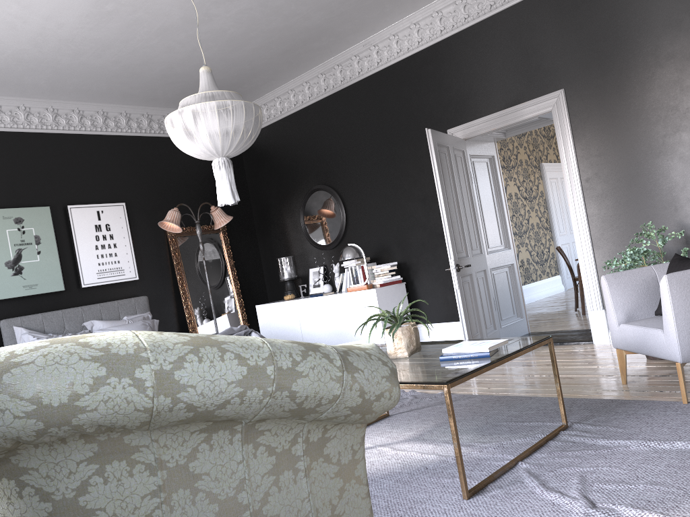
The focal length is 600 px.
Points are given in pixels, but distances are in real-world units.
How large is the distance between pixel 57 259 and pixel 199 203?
2249 mm

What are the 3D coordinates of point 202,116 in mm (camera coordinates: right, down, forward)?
(-1073, -1158, 4497)

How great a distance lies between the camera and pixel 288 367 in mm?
1440

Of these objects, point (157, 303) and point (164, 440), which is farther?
point (157, 303)

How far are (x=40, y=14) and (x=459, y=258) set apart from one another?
4.49m

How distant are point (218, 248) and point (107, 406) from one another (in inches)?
312

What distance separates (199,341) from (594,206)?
5.26 meters

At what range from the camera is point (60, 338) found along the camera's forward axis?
4.19ft

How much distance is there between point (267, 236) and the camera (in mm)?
9390

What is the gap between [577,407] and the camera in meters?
3.92

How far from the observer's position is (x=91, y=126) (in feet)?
25.8

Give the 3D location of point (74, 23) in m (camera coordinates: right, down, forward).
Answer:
(-2.55, -2.33, 5.63)

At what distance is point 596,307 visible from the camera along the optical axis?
5883 millimetres

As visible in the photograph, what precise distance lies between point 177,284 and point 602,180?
18.6ft

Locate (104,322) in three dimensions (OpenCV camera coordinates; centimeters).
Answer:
(-296, 65, 737)

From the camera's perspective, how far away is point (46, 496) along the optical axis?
1315 mm

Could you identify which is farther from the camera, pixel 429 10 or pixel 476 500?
pixel 429 10

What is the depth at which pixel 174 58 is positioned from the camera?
6.86 metres

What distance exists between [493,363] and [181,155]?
22.6ft

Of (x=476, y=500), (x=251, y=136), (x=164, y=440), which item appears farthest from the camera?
(x=251, y=136)

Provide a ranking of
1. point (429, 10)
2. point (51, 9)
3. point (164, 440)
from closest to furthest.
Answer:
1. point (164, 440)
2. point (51, 9)
3. point (429, 10)

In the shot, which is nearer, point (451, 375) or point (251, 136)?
point (451, 375)

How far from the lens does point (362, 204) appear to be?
7893 mm
